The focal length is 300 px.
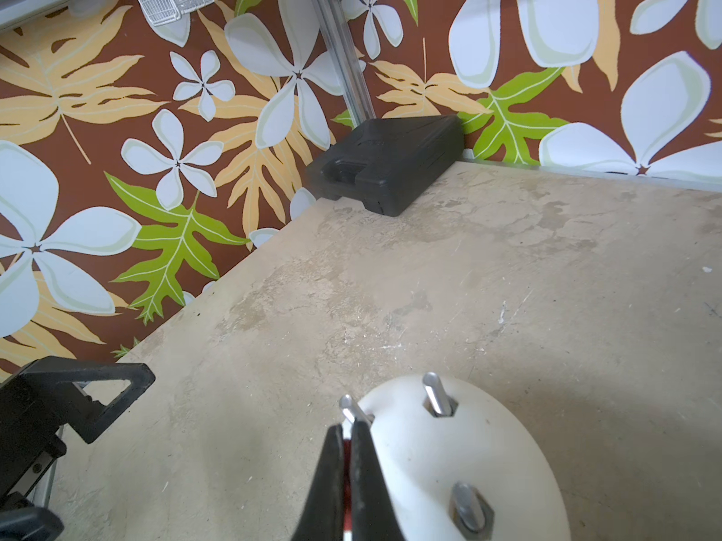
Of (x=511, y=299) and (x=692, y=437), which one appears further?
(x=511, y=299)

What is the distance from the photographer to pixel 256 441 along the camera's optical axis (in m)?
0.295

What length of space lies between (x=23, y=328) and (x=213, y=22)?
532 mm

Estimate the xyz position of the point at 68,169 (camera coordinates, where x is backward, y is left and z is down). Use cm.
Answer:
(-41.1, 42.2, -13.5)

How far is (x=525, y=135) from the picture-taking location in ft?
1.493

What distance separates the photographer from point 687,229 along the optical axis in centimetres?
29.1

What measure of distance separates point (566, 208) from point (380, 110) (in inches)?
16.67

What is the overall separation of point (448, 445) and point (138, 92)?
1.882 ft

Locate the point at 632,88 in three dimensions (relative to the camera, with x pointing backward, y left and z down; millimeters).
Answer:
(-339, -286, -180)

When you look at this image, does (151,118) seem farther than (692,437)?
Yes

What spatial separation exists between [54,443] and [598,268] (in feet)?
1.507

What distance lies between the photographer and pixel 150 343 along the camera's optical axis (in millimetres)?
483

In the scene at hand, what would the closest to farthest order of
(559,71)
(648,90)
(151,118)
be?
(648,90) < (559,71) < (151,118)

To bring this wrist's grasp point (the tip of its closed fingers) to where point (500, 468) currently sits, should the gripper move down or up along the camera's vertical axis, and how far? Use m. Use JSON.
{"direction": "down", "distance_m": 0.027}

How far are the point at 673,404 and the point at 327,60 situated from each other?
2.179 ft

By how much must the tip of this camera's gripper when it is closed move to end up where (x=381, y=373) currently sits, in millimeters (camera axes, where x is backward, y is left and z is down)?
(-202, -24, 43)

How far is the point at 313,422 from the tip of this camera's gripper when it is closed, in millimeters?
214

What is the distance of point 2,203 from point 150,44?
288 mm

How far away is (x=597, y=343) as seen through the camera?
25.0cm

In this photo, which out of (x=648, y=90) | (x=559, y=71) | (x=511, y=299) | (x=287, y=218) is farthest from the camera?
(x=287, y=218)

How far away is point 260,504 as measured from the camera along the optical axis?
0.833ft

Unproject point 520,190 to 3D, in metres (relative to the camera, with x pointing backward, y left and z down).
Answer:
(-0.408, -0.204, -0.096)

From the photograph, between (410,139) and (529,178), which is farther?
(410,139)

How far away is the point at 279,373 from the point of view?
0.343 meters

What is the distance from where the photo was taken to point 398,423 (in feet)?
0.470

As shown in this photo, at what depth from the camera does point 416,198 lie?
48.3 cm

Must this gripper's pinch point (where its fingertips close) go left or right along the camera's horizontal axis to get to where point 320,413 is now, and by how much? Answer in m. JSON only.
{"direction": "left", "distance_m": 0.035}
